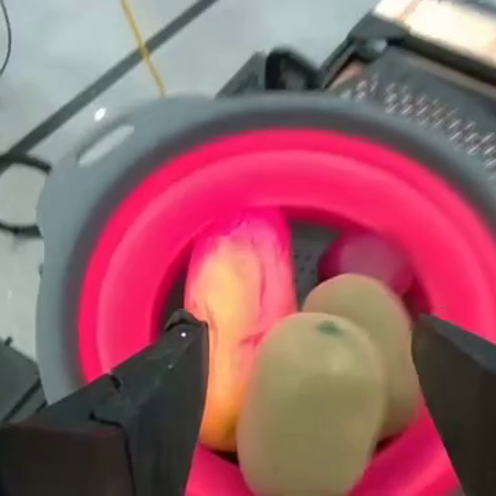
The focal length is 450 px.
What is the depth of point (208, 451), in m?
0.180
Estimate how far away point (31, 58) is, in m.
1.867
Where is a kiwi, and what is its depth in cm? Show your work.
Location: (352, 296)
Endpoints: (335, 278), (416, 408)
Span in pixels = √((416 - 335)² + (408 - 278)²) = 153 px
Real span ≈ 5.9 cm
Distance = focal length × real span / span in pixels = 450 × 5.9 / 153 = 17.4 cm
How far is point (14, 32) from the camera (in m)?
1.958
